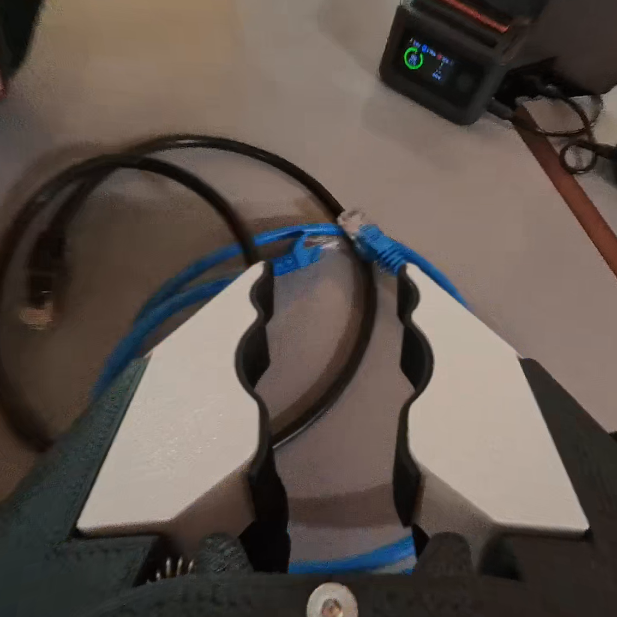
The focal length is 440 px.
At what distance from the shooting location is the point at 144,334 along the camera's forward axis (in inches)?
7.51

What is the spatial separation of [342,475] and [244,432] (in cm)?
11.7

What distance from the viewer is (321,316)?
0.696ft

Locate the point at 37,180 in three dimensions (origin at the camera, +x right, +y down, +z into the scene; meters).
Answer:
(-0.131, -0.062, 0.224)

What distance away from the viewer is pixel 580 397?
0.695 ft

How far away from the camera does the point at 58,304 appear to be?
19.8cm

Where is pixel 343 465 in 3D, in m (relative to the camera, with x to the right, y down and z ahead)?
(0.016, 0.066, 0.183)

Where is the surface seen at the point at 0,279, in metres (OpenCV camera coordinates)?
(-0.128, -0.012, 0.194)

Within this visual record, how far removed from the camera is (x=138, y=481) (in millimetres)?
71

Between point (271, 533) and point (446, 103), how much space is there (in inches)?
10.47

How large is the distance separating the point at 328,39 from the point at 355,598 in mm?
342

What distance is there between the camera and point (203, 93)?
26.8 cm

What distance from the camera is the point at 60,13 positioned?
0.280 m

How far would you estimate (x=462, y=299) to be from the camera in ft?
0.724

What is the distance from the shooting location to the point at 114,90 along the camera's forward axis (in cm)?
25.8
